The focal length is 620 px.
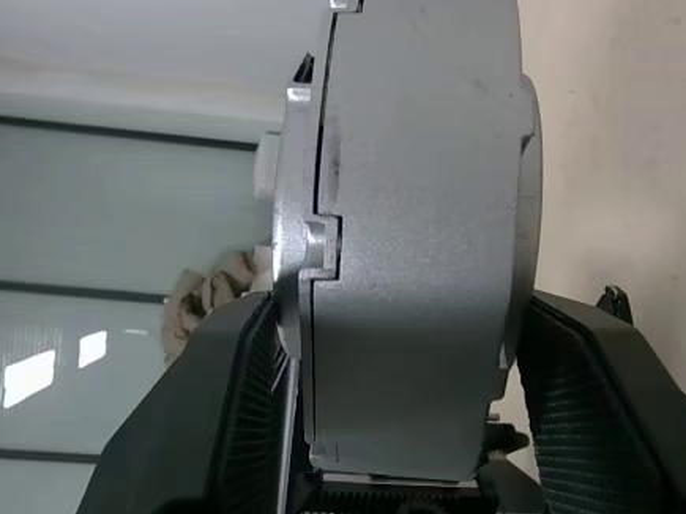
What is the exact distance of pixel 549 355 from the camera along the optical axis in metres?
0.084

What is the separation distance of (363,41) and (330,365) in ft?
0.155

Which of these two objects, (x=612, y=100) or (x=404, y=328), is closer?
(x=404, y=328)

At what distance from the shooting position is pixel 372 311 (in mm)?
87

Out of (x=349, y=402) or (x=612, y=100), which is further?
(x=612, y=100)

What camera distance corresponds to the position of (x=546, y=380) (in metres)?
0.085

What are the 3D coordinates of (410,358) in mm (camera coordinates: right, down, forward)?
(10, 14, 90)

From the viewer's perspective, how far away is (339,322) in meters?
0.088

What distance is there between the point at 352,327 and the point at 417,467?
30mm

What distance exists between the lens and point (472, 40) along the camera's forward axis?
0.302 feet

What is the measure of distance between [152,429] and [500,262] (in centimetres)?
4.7

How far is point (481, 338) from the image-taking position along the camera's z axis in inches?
3.41

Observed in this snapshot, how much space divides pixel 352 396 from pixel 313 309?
0.016m

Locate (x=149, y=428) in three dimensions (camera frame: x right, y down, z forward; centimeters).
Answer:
(-2.0, 1.8, 6.7)

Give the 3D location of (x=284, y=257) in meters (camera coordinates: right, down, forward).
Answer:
(-0.008, 0.000, 0.089)

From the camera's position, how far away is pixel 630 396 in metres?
0.069

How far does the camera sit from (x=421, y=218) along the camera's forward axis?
0.084 m

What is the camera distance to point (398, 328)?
0.088m

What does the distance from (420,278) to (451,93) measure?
2.6 centimetres

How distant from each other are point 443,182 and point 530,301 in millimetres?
22

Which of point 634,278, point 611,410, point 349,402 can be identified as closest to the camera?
point 611,410

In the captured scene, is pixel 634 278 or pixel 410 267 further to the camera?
pixel 634 278

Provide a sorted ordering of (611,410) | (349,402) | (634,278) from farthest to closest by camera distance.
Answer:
1. (634,278)
2. (349,402)
3. (611,410)
